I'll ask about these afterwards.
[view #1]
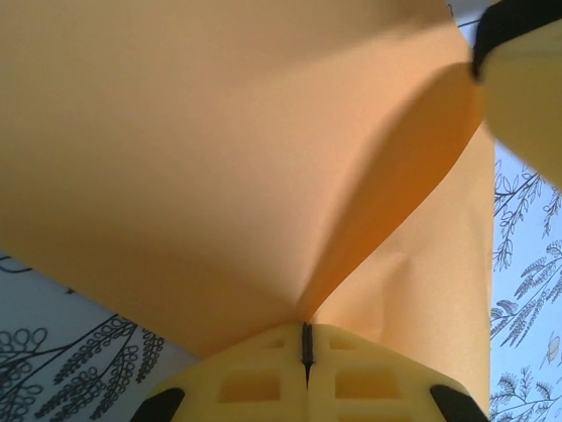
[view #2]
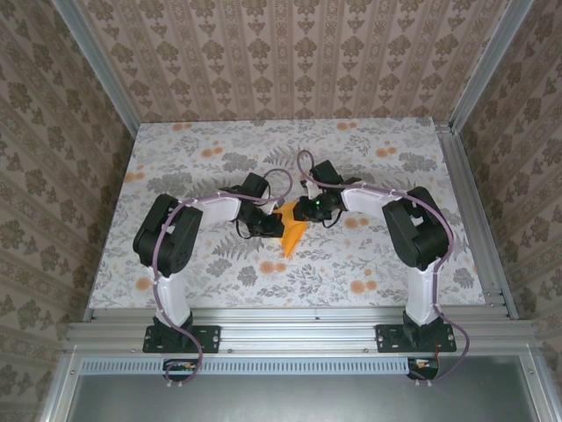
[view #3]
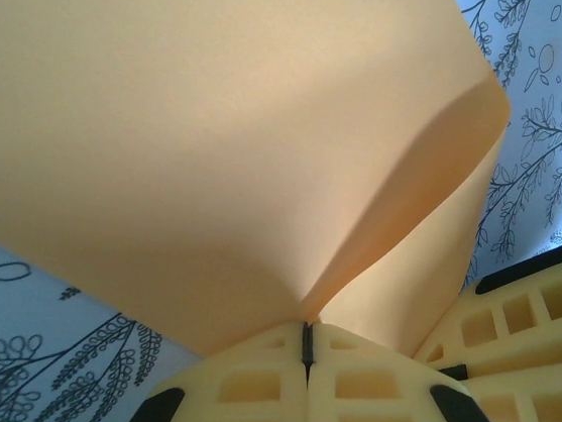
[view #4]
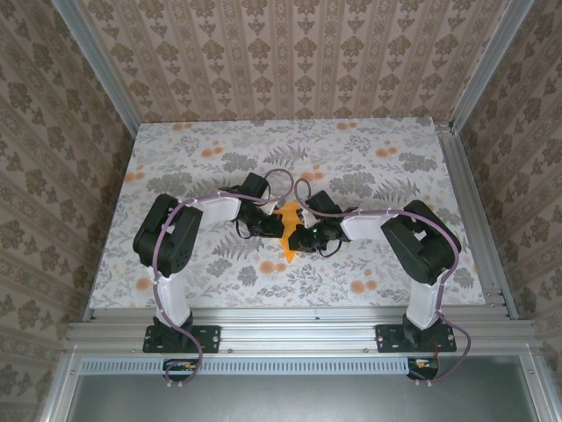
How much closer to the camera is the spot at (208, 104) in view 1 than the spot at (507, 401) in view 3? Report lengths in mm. 21 mm
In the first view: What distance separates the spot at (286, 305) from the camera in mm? roughly 90 mm
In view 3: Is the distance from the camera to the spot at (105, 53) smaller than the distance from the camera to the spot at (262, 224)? yep
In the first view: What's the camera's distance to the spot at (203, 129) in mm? roughly 71 mm
